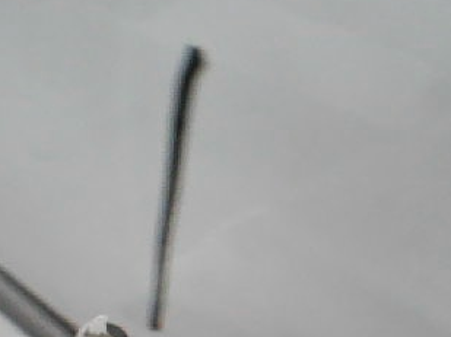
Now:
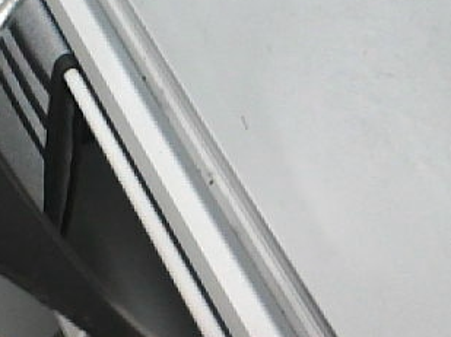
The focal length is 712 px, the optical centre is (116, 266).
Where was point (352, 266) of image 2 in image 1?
[8, 222]
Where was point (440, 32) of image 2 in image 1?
out of view
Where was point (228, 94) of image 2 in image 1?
out of view
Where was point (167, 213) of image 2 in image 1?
out of view
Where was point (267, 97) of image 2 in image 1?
out of view
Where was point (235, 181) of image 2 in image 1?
out of view
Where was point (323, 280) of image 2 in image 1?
[3, 252]
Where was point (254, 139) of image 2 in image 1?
out of view
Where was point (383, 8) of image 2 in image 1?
out of view
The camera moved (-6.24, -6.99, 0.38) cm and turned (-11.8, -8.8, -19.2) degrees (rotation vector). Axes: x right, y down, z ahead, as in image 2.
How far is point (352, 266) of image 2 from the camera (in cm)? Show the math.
Same point in image 1: (8, 222)
Lens distortion: small
Without the rotation = (8, 222) rotated by (11.8, 8.8, 19.2) degrees = (160, 58)
Disparity in y = 58 - 266 = -208 px
Pixels from centre = 58 - 266 = -208 px
Depth = (focal length · move down - pixels from centre · move ahead) / disparity = (712 · (-6.99) - (-208) · 0.38) / (-208) = (-4976.88 - (-79.04)) / (-208) = -4897.84 / (-208) = 23.5 cm
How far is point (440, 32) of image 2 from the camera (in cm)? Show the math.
Same point in image 1: out of view, so can't triangulate
Depth by eye ≈ 17.3 cm
